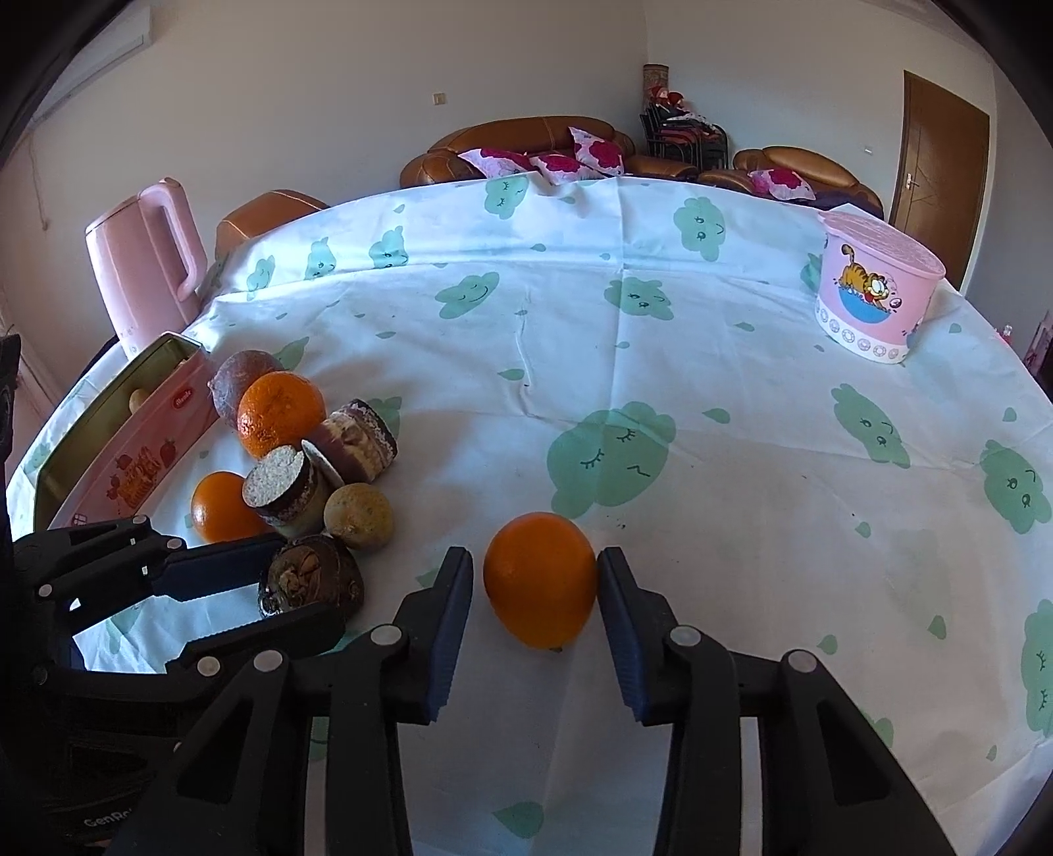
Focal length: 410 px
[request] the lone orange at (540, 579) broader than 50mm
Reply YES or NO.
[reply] NO
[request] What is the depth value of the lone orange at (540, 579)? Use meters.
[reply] 0.102
